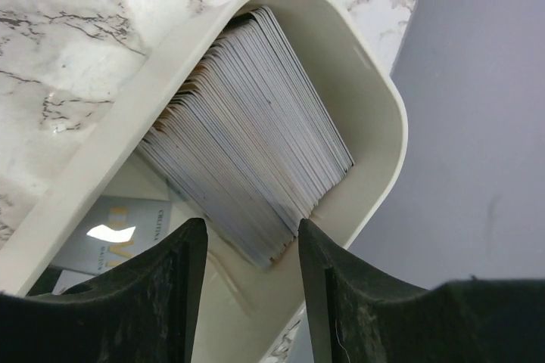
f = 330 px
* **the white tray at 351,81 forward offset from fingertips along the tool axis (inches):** 1.7
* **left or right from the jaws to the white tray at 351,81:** right
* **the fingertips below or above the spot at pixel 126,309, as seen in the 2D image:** above
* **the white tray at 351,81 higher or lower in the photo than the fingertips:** higher
